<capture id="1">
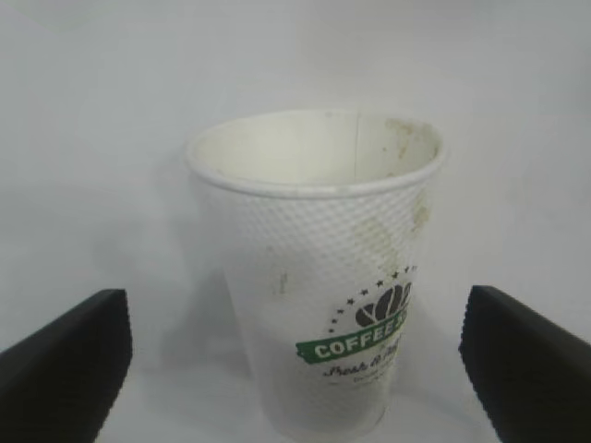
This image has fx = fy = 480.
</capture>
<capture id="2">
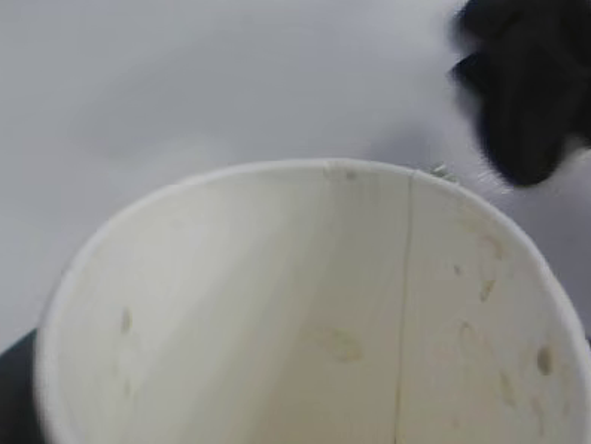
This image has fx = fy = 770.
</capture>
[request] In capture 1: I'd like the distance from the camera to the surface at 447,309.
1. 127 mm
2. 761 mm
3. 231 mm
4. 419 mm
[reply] 3
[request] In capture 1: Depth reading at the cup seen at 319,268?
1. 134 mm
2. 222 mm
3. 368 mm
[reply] 1
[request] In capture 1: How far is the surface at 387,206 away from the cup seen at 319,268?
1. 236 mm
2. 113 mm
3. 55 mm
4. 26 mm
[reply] 4
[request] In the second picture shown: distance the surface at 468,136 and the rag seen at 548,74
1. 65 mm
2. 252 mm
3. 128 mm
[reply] 1
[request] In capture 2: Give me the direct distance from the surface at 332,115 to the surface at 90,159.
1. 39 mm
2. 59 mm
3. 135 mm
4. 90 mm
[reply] 3
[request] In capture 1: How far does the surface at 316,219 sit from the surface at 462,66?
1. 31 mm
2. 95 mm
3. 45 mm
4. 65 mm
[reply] 2
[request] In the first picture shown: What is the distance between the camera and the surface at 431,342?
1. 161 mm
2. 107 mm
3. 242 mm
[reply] 3
